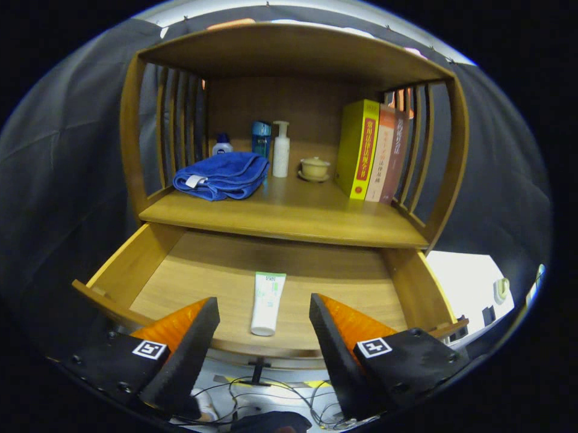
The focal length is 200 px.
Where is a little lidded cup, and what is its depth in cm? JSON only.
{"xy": [315, 168], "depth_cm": 54.5}
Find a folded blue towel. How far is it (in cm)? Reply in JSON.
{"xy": [223, 175], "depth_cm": 41.0}
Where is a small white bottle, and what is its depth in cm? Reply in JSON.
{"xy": [222, 145], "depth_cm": 57.2}
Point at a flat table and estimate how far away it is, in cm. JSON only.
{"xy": [291, 219], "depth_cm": 35.0}
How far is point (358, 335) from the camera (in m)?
0.08
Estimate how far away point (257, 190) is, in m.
0.48
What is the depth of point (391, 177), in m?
0.43
